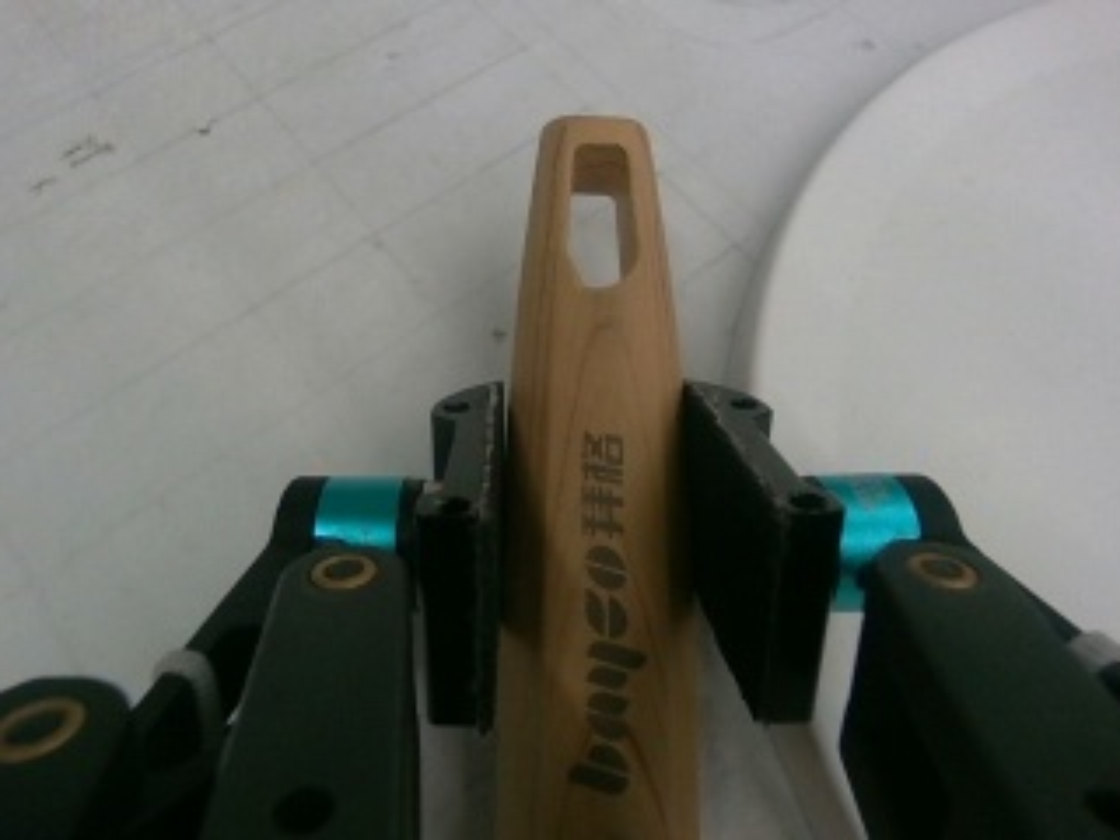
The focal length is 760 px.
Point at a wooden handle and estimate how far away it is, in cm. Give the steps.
Position in the image: (589, 488)
Opposite edges: (512, 477), (677, 477)
Size in pixels = 677 − 512 = 165 px
Physical size ≈ 1.9 cm
Distance from the camera = focal length × physical size / size in pixels = 760 × 1.9 / 165 = 8.8 cm
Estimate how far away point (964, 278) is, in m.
0.116
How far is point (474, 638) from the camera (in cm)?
7.1
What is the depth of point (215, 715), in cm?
6.9
